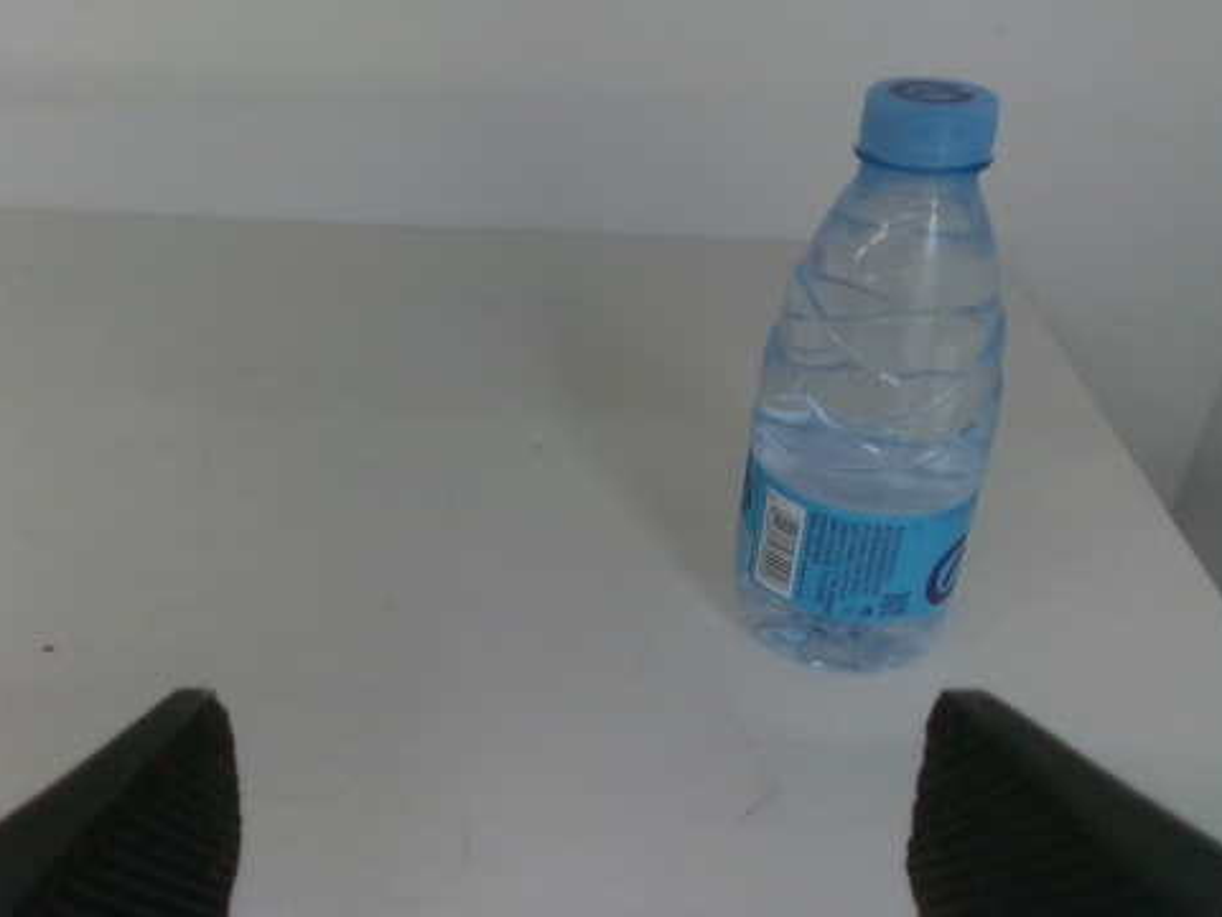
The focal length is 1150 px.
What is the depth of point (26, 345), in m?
0.509
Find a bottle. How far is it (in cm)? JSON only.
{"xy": [882, 370], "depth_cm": 29.4}
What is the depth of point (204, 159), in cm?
62.3
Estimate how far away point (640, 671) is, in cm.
34.5
